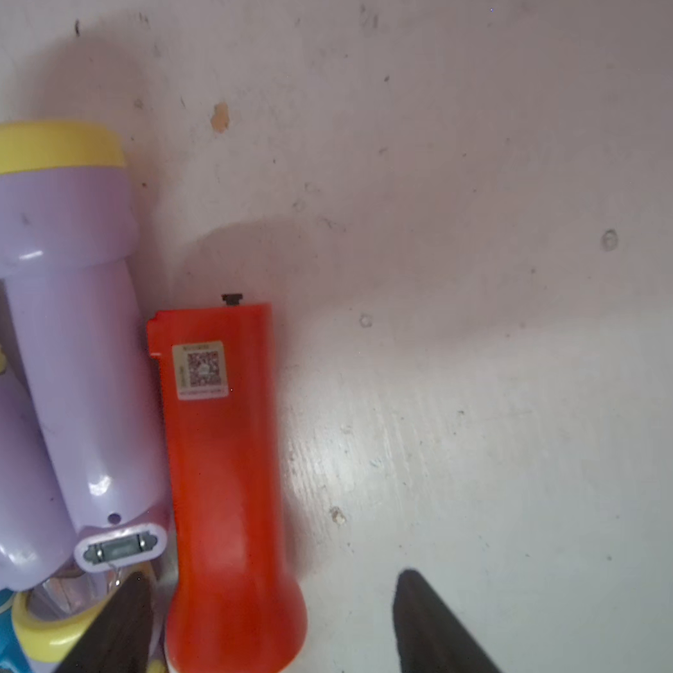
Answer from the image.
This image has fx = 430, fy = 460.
Q: How much up or down, in tool terms, separates the jaws' aim from the lilac flashlight at <74, 365>? Use centimetres. A rough figure will do.
A: The lilac flashlight at <74, 365> is 3 cm up.
Q: How far ahead, along the approach direction, is the lilac flashlight at <74, 365> from the gripper fingers? Use centimetres. A rough figure will do.
A: 4 cm.
Q: how much do we shift the wrist sideways to center the fingers on the lilac flashlight at <74, 365>
Use centimetres. A rough figure will do.
A: 6 cm left to line up with the lilac flashlight at <74, 365>.
Q: Say whether the red flashlight at <221, 473> is left of the gripper. Answer yes or no.
A: Yes.
